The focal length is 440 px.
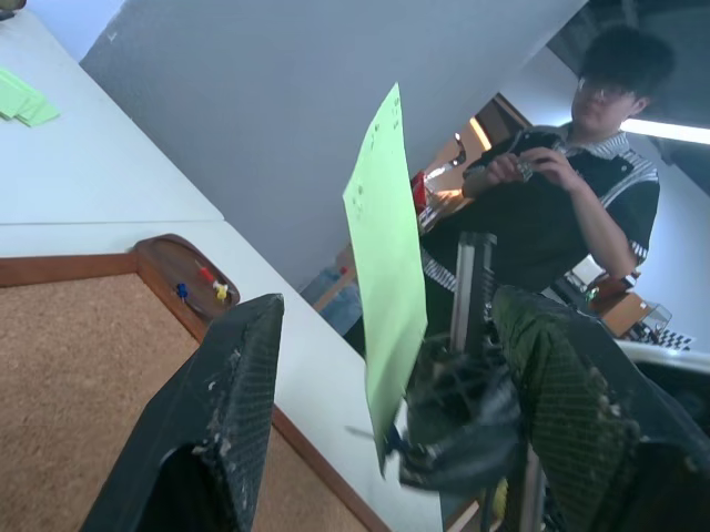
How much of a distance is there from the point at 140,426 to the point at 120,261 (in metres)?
0.28

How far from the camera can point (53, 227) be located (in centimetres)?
30.8

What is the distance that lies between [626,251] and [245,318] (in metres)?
1.07

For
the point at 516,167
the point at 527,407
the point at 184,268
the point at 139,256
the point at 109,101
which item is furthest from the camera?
the point at 516,167

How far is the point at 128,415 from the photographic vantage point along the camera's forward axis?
0.22 meters

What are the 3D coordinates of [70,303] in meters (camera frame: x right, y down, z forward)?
(-0.162, 0.021, 0.246)

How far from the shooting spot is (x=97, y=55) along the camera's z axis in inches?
29.90

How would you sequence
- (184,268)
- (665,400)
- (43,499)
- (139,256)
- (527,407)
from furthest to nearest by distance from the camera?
(184,268), (139,256), (43,499), (527,407), (665,400)

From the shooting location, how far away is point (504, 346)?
3.93 inches

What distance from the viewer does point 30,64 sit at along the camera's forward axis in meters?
0.48

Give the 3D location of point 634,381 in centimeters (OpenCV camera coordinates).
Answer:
(4.1, 1.7, 6.4)

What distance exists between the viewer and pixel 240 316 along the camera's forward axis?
0.279 feet

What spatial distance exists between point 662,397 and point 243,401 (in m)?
0.06

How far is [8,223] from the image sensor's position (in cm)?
27.6

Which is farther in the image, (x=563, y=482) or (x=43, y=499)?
(x=43, y=499)

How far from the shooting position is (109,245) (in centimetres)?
34.5

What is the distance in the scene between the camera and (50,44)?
23.41 inches

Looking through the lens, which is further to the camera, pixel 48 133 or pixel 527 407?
pixel 48 133

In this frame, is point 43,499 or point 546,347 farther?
point 43,499

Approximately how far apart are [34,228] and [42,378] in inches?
5.55

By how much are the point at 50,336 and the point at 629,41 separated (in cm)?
112.1

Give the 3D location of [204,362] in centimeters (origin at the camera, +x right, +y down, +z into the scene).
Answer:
(-2.4, 1.5, 7.0)

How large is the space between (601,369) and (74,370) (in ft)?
0.77
